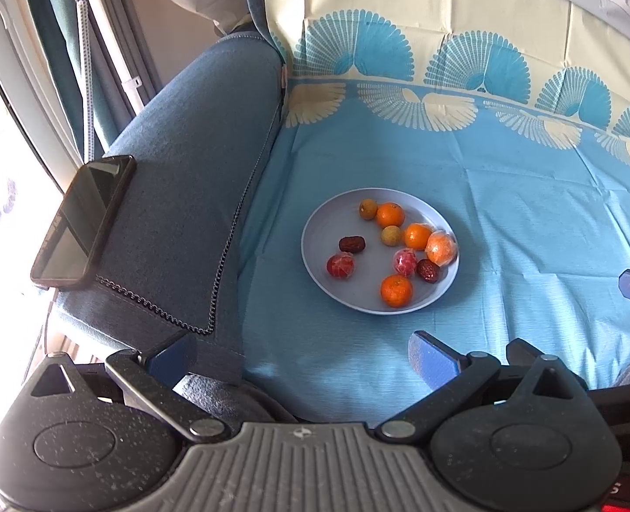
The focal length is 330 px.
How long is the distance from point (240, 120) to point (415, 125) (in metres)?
0.339

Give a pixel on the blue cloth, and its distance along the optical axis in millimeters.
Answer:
(510,224), 420 millimeters

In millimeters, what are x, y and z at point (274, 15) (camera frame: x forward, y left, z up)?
(546, 82, 509)

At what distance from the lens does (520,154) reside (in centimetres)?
51.4

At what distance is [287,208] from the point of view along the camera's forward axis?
0.454 meters

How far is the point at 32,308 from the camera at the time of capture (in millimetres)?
713

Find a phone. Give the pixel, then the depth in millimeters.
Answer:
[82,220], 245 millimeters

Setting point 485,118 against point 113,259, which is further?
point 485,118

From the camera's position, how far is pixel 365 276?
382 mm

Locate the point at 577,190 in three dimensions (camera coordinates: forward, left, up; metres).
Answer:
(0.450, -0.490, 0.120)

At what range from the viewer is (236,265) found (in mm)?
389

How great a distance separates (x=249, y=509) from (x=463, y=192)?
1.675 feet

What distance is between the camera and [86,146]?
55.7cm

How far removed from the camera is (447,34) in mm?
527

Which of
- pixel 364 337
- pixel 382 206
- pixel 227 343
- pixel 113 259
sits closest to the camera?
pixel 113 259

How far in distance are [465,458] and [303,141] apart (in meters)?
0.571

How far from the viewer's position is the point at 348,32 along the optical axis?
0.554 metres

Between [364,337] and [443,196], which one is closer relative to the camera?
[364,337]

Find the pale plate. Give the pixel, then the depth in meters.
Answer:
(318, 233), 0.412 meters

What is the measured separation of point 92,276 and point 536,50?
2.906 feet
